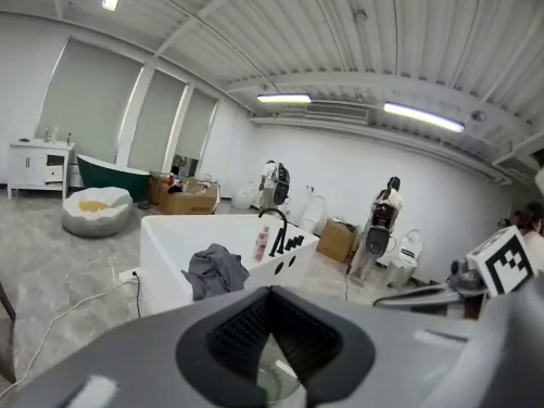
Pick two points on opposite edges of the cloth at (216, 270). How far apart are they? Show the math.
True size ≈ 20.7 cm
Opposite edges: (190, 282), (240, 260)
Size in pixels = sqrt((240 - 190)^2 + (282 - 260)^2) = 55 px
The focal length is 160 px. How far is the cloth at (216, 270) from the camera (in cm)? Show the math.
Depth = focal length * true size / size in pixels = 160 * 20.7 / 55 = 60.2 cm
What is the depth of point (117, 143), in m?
2.24
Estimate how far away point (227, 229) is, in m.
1.22
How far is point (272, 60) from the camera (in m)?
2.06
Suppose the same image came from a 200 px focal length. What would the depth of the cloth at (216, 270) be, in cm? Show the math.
Depth = focal length * true size / size in pixels = 200 * 20.7 / 55 = 75.3 cm
